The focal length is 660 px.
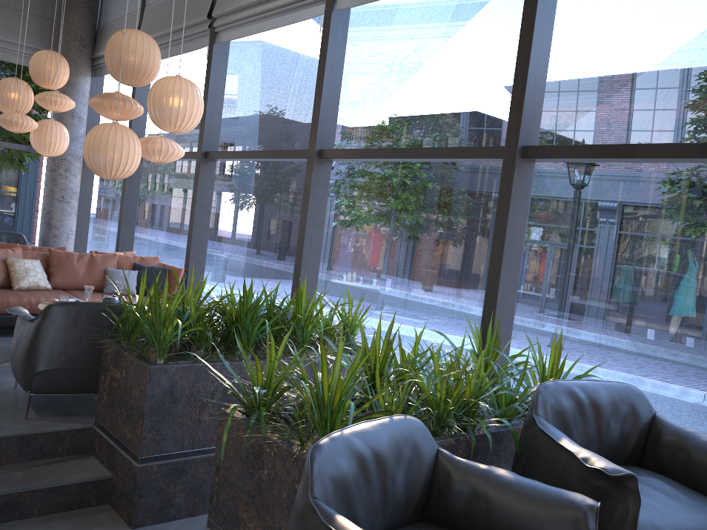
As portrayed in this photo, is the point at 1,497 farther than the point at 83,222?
No

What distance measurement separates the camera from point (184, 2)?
7.67 m

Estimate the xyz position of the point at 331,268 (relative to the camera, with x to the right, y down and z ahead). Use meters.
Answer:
(-0.19, 0.03, 5.62)

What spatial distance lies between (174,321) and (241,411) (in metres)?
0.92

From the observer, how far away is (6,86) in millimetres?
8160

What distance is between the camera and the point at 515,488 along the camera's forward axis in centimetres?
234

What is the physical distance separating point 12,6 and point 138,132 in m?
2.94

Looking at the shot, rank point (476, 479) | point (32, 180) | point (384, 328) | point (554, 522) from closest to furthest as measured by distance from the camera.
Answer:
1. point (554, 522)
2. point (476, 479)
3. point (384, 328)
4. point (32, 180)

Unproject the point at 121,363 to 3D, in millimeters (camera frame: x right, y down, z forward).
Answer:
(-1349, 572, 3818)

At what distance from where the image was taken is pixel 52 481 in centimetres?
363

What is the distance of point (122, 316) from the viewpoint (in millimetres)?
3754

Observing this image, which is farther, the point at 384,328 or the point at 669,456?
the point at 384,328

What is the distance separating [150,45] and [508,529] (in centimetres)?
485

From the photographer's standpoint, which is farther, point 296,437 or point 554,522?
point 296,437

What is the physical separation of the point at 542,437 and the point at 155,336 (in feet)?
6.96

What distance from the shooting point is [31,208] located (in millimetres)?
17817

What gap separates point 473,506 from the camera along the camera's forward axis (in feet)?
7.77

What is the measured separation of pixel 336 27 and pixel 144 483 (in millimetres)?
3886

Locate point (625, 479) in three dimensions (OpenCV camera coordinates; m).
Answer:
(0.99, 0.78, 2.39)

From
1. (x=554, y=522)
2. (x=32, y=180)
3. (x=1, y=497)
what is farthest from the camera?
(x=32, y=180)

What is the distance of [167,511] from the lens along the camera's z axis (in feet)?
12.1

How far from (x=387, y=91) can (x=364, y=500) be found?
373 cm

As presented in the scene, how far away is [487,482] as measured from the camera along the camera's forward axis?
7.82 feet
